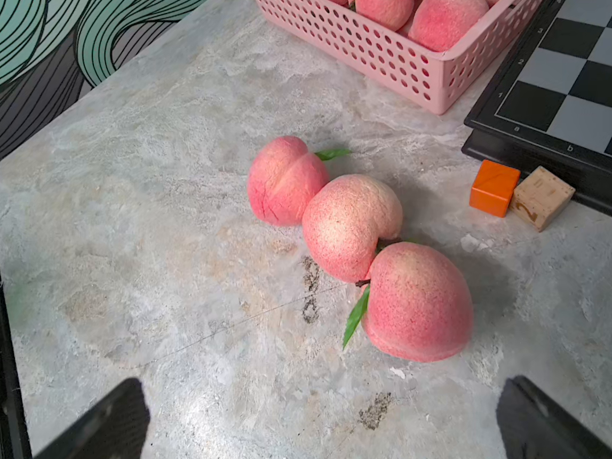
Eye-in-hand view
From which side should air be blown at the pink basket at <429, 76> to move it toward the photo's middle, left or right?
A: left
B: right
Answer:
B: right
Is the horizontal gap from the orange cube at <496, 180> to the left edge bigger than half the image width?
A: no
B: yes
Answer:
B: yes
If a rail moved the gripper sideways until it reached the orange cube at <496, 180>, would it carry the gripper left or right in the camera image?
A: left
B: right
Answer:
B: right
